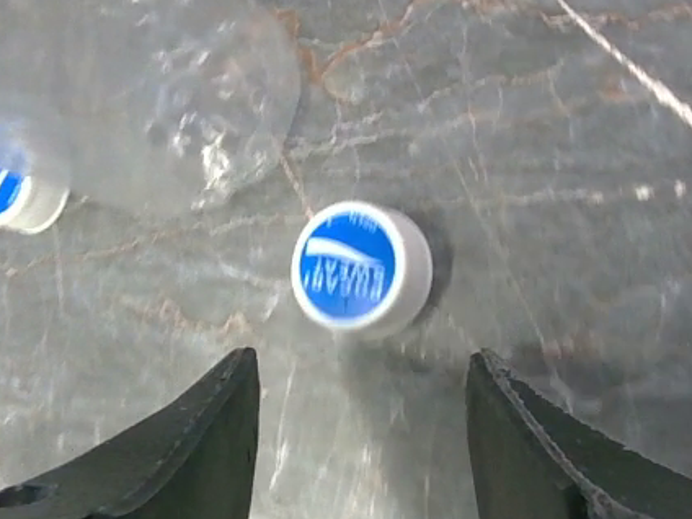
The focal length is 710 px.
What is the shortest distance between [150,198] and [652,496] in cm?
13.4

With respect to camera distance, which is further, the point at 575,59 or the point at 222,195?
the point at 222,195

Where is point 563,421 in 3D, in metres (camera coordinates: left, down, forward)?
(-0.032, 0.024, 0.100)

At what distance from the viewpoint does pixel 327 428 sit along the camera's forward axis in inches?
6.80

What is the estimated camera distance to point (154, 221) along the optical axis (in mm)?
204

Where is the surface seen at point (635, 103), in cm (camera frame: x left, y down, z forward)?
(-6.2, -3.3, 14.8)

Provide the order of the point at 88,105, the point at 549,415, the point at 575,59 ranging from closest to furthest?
the point at 549,415 < the point at 88,105 < the point at 575,59

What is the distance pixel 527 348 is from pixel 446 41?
75 mm

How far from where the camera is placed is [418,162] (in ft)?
0.555

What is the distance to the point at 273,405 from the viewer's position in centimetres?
18.0

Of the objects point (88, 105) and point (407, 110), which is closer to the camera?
point (88, 105)

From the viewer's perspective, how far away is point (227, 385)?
0.384 feet

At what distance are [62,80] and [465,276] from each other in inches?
3.61

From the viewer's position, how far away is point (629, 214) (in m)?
0.146

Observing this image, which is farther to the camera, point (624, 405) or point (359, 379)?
point (359, 379)

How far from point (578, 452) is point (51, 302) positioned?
0.179m

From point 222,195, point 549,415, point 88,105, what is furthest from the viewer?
point 222,195

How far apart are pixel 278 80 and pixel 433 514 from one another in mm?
108

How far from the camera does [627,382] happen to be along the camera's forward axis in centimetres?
14.3

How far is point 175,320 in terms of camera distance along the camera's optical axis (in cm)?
19.7

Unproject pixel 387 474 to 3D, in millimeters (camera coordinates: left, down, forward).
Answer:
(-10, 51, 164)

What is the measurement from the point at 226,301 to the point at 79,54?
8.1 cm

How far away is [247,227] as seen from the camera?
19.0 centimetres
